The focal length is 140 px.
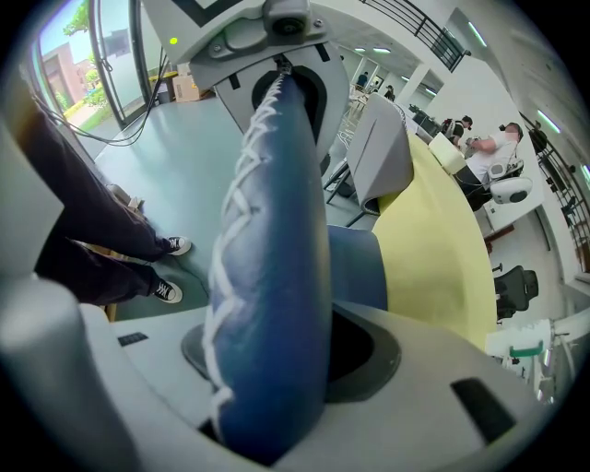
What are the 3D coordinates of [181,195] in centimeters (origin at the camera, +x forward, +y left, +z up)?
(89.1, 86.6, 26.7)

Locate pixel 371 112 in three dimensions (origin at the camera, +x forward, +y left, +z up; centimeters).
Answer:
(41.8, -32.1, 47.7)

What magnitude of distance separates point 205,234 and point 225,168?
642mm

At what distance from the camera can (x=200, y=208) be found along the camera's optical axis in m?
0.871

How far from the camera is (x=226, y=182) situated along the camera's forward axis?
1022 millimetres

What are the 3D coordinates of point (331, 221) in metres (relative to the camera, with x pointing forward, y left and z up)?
(1.083, -0.307, 0.069)

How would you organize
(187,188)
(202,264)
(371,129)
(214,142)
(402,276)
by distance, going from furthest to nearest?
(214,142) > (187,188) > (202,264) > (371,129) > (402,276)

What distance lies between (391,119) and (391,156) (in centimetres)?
12.5

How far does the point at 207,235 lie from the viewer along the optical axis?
31.78 inches

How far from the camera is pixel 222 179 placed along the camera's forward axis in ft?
3.379

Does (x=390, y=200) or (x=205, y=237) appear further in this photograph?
(x=205, y=237)

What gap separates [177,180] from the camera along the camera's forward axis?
0.946 meters

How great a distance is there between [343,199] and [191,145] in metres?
1.690

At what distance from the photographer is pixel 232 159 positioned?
3.801 ft

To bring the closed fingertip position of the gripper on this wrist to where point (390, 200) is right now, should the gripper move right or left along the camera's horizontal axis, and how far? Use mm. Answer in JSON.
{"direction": "right", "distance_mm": 408}

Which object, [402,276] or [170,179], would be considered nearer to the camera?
[402,276]

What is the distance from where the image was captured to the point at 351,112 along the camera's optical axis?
7.910ft

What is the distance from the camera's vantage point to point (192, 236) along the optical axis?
0.779m

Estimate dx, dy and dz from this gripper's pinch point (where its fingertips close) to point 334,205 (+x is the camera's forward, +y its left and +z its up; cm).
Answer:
(105.3, -36.2, 27.0)

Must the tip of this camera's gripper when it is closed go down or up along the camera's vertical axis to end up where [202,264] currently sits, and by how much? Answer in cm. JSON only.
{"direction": "down", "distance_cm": 14.8}

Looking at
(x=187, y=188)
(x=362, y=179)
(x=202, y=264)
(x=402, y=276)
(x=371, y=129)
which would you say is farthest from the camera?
(x=187, y=188)

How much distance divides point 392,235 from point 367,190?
0.208 meters

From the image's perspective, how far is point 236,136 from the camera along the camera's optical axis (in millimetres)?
1326

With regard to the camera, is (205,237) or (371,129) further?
(205,237)

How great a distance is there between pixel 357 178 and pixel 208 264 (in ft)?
3.049

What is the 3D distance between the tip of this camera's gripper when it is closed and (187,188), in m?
1.233

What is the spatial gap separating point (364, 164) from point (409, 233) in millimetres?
350
